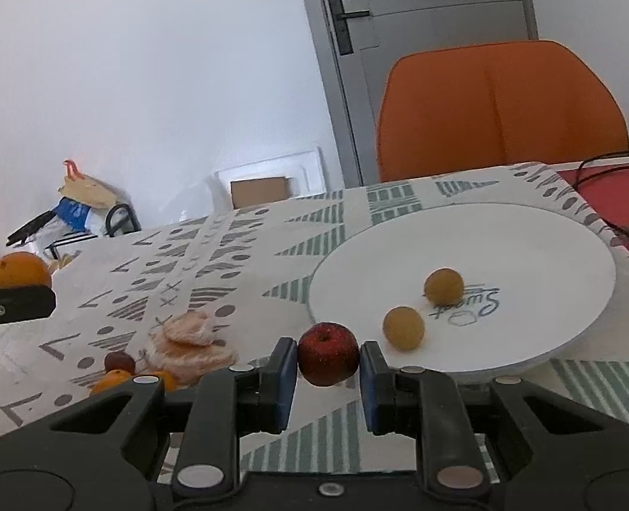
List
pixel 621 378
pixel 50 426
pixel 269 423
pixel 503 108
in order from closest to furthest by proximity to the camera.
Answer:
pixel 50 426 < pixel 269 423 < pixel 621 378 < pixel 503 108

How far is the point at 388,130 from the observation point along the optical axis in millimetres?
721

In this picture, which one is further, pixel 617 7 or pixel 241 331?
pixel 617 7

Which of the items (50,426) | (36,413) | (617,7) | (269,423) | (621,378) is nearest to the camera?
(50,426)

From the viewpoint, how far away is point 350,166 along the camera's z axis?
1762mm

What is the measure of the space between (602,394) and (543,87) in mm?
691

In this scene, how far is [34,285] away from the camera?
0.211 m

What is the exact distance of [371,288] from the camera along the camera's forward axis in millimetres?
319

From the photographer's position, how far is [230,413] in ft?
0.254

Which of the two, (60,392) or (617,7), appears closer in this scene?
(60,392)

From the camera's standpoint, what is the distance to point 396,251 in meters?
0.345

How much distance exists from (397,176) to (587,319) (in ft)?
1.796

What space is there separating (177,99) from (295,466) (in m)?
1.793

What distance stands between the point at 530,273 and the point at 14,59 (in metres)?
2.398

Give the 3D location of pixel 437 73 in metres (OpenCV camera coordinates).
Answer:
(0.224, -0.332, 0.737)

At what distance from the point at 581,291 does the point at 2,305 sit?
1.082 feet

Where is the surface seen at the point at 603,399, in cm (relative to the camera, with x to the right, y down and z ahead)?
(15.2, 7.8, 18.9)

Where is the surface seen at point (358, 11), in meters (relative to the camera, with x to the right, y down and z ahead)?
(0.158, -0.923, 1.490)

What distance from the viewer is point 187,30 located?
5.222 ft

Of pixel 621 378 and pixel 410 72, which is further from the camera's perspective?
pixel 410 72

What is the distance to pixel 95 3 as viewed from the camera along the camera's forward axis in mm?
1555

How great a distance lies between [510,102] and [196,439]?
0.827m

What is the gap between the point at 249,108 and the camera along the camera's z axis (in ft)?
5.622
